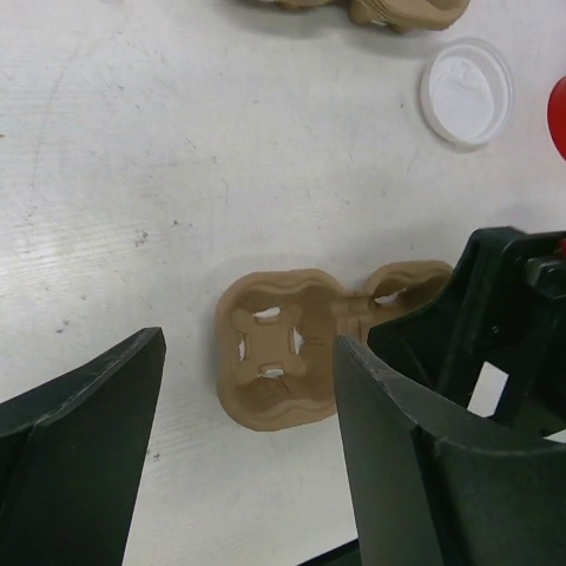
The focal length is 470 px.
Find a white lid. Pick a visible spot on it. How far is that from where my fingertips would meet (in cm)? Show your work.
Where the fingertips would meet: at (246, 341), depth ≈ 14.9 cm
White lid: at (467, 83), depth ≈ 42.0 cm
Ahead = object depth - fingertip depth = 42.0 - 14.9 = 27.1 cm
Right of the fingertips ≈ 19.3 cm
Down from the fingertips ≈ -20.5 cm
Distance = √(ahead² + right² + down²) = √(27.1² + 19.3² + (-20.5)²) = 39.1 cm
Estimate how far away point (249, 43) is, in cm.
36.0
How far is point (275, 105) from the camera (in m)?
0.365
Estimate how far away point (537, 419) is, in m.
0.193
